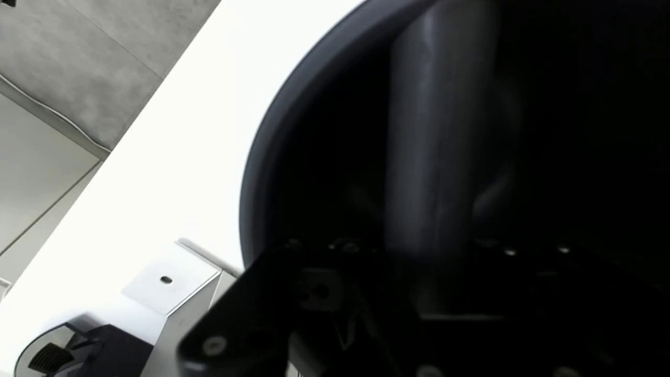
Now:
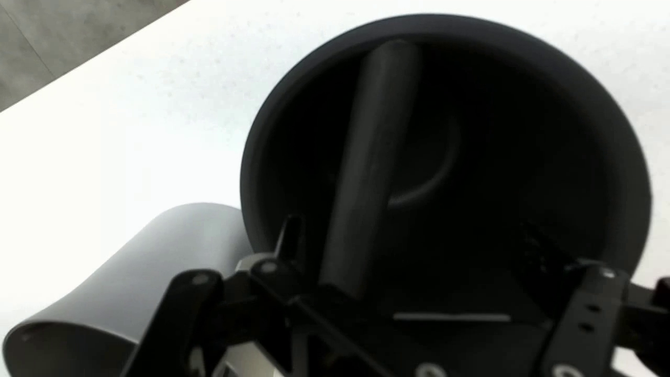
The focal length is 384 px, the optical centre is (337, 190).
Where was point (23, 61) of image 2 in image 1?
[115, 56]
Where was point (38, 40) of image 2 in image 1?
[119, 34]
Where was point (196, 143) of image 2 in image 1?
[318, 21]
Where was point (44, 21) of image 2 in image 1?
[117, 15]
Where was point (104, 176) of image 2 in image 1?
[263, 69]
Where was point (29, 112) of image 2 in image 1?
[206, 38]
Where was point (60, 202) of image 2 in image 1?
[240, 98]
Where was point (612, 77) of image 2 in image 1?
out of view
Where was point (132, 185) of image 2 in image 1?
[282, 69]
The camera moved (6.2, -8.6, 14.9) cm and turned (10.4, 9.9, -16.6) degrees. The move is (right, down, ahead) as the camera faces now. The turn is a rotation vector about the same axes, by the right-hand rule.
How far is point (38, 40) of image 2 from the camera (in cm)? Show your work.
Match in image 1: (119, 34)
Lens distortion: small
Without the rotation = (119, 34) rotated by (-10.4, -9.9, 16.6) degrees = (91, 32)
Disparity in x = 91 - 38 = 53 px
Pixels from centre = 91 - 337 = -246 px
Depth = (focal length * move right - pixels from centre * move ahead) / disparity = (384 * 6.2 - (-246) * 14.9) / 53 = (2380.8 - (-3665.4)) / 53 = 6046.2 / 53 = 114.1 cm
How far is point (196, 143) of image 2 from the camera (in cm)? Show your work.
Match in image 1: (318, 21)
Lens distortion: small
Without the rotation = (318, 21) rotated by (-10.4, -9.9, 16.6) degrees = (292, 89)
Disparity in x = 292 - 196 = 96 px
Pixels from centre = 292 - 337 = -45 px
Depth = (focal length * move right - pixels from centre * move ahead) / disparity = (384 * 6.2 - (-45) * 14.9) / 96 = (2380.8 - (-670.5)) / 96 = 3051.3 / 96 = 31.8 cm
